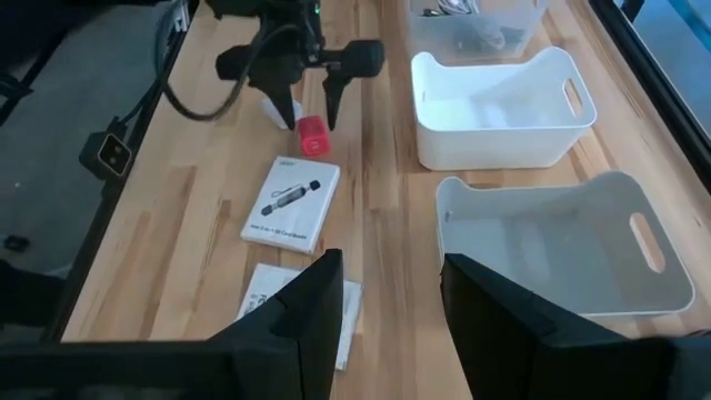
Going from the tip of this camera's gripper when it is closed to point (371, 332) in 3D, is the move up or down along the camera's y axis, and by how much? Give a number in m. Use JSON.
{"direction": "down", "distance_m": 0.111}

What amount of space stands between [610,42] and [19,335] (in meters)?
1.873

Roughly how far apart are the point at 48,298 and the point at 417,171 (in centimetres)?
131.4

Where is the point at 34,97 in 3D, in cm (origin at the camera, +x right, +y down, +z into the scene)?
(-175.0, -55.2, 190.1)

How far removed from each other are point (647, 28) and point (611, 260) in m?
2.395

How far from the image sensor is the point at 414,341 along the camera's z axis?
346 mm

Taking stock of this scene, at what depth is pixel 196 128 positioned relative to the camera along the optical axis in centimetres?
51.3

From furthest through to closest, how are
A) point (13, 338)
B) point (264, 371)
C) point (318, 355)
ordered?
point (13, 338) > point (318, 355) > point (264, 371)

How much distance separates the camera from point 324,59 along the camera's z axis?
37.1cm

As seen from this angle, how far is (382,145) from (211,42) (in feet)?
1.254

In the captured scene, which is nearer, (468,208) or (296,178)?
(468,208)

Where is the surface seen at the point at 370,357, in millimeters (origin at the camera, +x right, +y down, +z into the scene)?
(8, 149, 341)

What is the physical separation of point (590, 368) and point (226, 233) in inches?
16.49

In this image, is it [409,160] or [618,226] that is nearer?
[618,226]

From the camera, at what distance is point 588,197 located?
1.221ft

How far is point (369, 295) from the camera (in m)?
0.373

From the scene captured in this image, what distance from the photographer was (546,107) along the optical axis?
47.6 cm

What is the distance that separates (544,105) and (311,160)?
319 mm

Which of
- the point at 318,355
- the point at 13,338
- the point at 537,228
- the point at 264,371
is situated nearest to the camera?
the point at 264,371

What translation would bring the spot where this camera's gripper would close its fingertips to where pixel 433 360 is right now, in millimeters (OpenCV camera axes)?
(57, 132, 227)

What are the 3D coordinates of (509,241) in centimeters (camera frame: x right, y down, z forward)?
(16.1, 4.5, 39.4)

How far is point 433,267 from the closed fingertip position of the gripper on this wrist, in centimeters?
28.8

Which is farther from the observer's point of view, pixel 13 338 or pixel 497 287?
pixel 13 338

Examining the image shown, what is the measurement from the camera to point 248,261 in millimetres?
400

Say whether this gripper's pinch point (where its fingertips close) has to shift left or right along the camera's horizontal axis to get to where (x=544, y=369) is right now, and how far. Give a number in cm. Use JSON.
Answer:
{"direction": "right", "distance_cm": 1.8}

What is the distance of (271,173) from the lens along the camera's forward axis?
1.455ft

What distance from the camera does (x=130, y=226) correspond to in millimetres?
431
